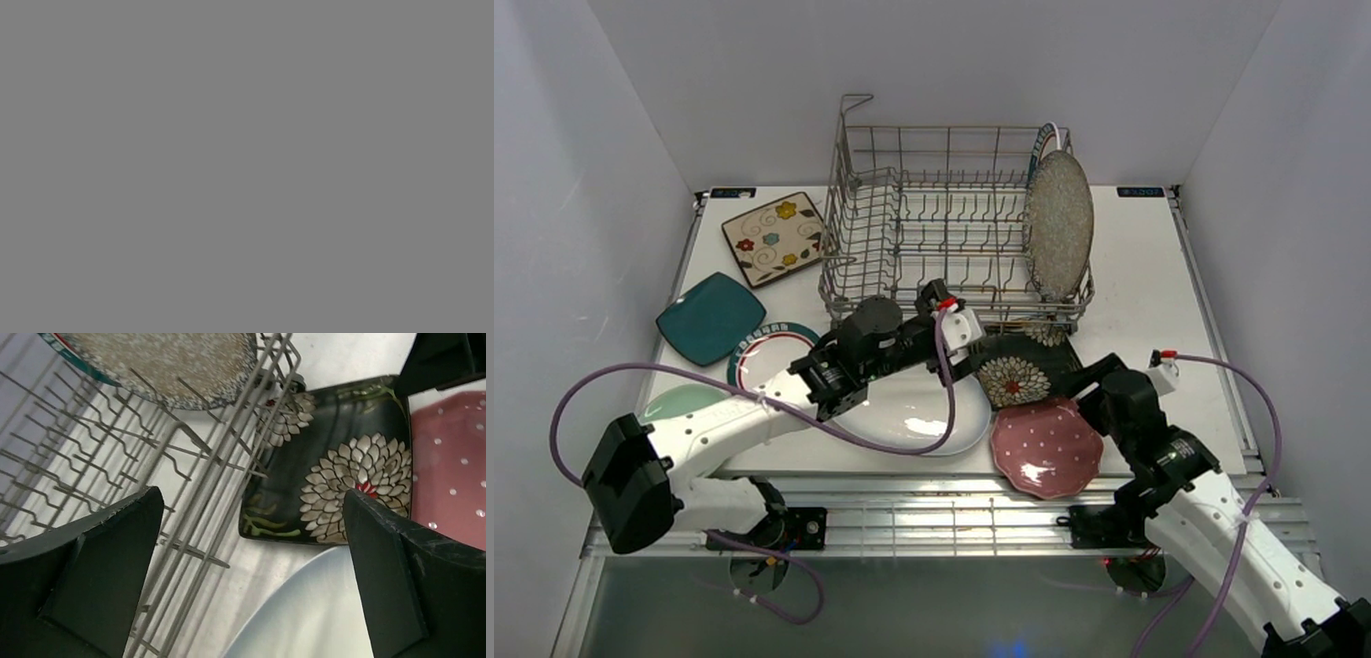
1. Estimate how much forward motion is left before the fingertips draw level with the black floral square plate seen at (354, 472). Roughly is fine. Tell me briefly.
136 millimetres in the pointing direction.
2. lateral offset of the black floral square plate seen at (354, 472) from the gripper fingers? Roughly is fine. Tell me briefly.
104 millimetres right or so.
